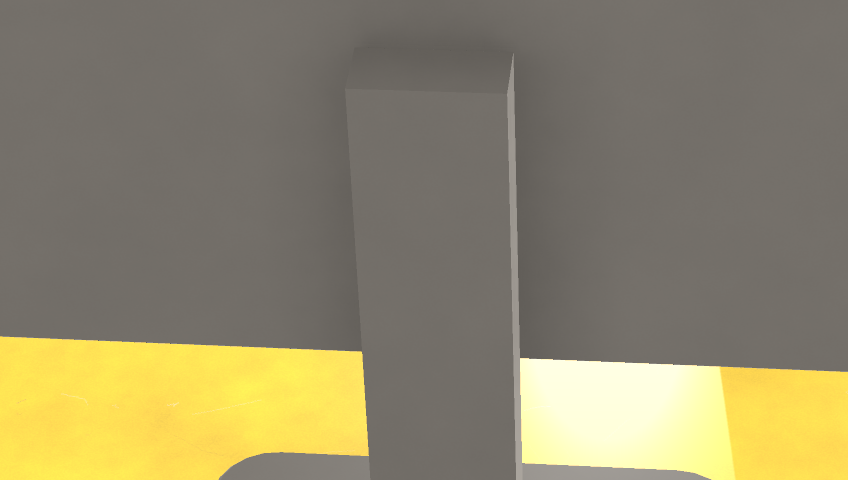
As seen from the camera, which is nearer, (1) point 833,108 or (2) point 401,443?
(1) point 833,108

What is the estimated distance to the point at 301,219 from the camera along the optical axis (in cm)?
105.5

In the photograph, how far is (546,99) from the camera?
3.317 ft

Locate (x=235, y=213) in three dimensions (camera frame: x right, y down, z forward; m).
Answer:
(-0.068, -0.010, 1.057)

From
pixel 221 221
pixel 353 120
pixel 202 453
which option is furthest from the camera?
pixel 202 453

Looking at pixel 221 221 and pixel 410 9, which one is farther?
pixel 221 221

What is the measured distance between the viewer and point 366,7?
996 mm

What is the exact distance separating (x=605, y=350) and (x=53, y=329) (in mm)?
209

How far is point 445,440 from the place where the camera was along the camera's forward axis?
1.08 m

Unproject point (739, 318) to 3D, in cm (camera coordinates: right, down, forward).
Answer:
(11.5, 2.9, 106.1)

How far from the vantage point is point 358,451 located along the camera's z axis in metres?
1.26

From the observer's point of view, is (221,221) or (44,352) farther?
(44,352)

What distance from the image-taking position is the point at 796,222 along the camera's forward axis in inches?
40.63

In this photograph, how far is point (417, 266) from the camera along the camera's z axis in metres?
1.03

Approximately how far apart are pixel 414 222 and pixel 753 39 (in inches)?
5.27

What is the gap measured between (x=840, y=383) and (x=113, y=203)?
378mm

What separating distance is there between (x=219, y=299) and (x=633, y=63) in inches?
7.45

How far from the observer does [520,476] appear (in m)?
1.11

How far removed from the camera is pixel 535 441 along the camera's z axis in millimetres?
1259

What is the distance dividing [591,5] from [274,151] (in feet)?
0.43

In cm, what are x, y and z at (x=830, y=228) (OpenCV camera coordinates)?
(14.4, -0.4, 103.2)

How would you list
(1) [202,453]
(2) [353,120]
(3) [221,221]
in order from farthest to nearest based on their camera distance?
1. (1) [202,453]
2. (3) [221,221]
3. (2) [353,120]

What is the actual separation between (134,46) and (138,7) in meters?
0.02
